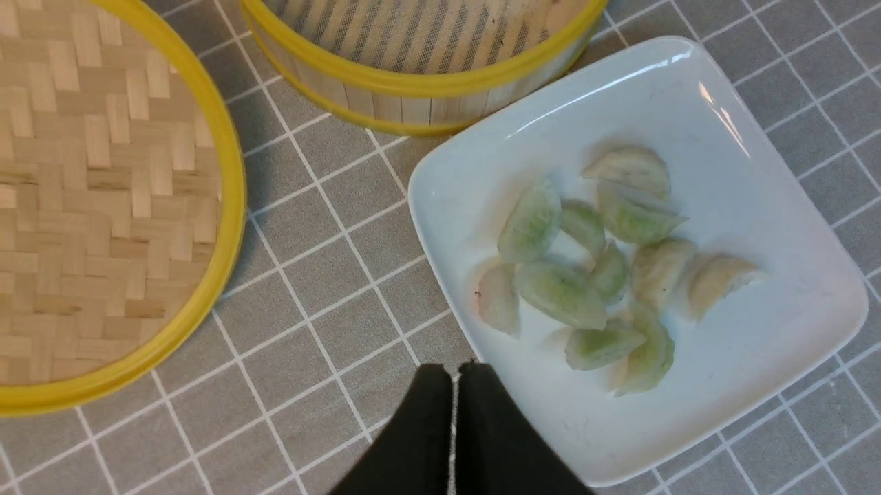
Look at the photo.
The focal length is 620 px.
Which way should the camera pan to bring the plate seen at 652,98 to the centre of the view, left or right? right
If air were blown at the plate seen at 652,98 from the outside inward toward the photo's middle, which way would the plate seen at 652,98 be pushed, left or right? left
